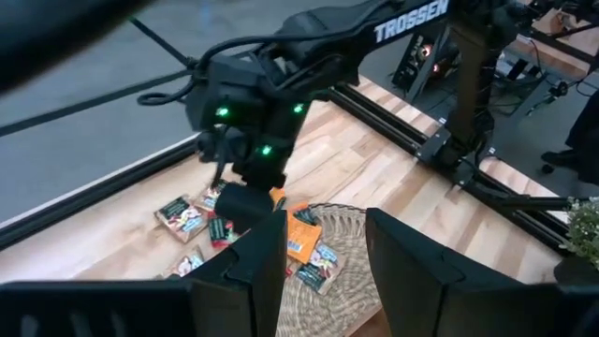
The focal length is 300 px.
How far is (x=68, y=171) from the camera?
4.776 feet

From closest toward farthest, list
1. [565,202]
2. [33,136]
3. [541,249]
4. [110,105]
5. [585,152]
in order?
1. [565,202]
2. [541,249]
3. [33,136]
4. [110,105]
5. [585,152]

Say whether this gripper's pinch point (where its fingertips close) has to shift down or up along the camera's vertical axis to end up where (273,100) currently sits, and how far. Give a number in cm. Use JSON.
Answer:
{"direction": "up", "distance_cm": 9.3}

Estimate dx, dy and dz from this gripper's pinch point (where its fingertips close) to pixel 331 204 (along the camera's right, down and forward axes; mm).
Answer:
(47, 43, 456)

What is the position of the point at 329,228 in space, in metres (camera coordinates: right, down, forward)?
(0.050, 0.100, 0.529)

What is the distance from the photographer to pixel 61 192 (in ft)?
4.520

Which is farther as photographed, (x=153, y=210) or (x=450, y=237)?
(x=450, y=237)

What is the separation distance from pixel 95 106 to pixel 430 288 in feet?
7.093

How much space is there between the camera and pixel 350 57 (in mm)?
312

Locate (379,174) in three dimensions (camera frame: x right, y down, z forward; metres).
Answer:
(0.168, 0.007, 0.651)

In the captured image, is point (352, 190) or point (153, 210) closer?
point (153, 210)

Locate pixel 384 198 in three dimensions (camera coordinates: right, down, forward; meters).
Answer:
(0.166, 0.055, 0.606)

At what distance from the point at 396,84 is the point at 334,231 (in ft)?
7.538

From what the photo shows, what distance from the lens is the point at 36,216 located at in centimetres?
42.9

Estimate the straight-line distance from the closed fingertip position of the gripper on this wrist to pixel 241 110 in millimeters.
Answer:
222

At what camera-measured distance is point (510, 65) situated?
2812 millimetres

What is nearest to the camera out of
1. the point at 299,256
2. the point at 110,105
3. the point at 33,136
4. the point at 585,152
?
the point at 299,256

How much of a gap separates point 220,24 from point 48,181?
1970 mm

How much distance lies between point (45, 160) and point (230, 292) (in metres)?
1.896

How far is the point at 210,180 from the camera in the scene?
549 millimetres

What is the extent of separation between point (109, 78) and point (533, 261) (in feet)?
7.653

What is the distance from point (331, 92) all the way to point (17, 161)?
5.206 ft

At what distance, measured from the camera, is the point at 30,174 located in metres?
1.409

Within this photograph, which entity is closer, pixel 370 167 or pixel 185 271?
pixel 185 271

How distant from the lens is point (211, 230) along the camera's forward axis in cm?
47.7

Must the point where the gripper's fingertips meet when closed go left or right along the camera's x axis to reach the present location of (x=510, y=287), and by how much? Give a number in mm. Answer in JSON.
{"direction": "right", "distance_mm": 20}

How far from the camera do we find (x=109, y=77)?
1973 millimetres
